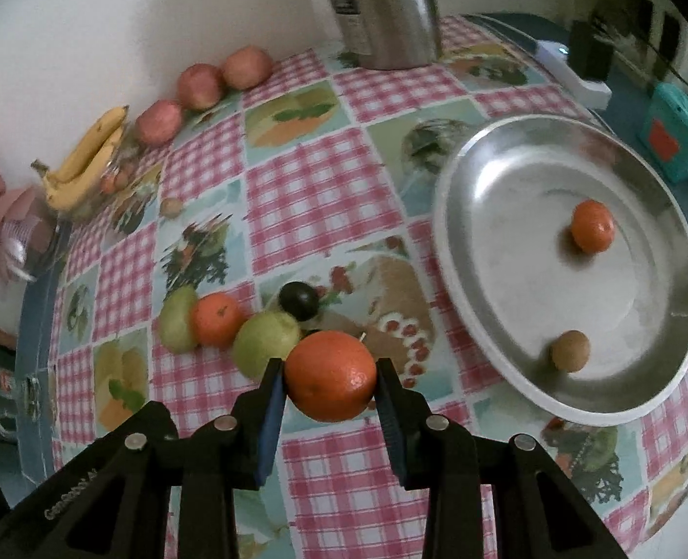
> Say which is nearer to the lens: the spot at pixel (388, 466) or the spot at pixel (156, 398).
The spot at pixel (388, 466)
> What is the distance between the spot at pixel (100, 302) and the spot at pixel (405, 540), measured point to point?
Roughly 40.4 cm
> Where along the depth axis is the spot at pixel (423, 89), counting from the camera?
Roughly 26.7 cm
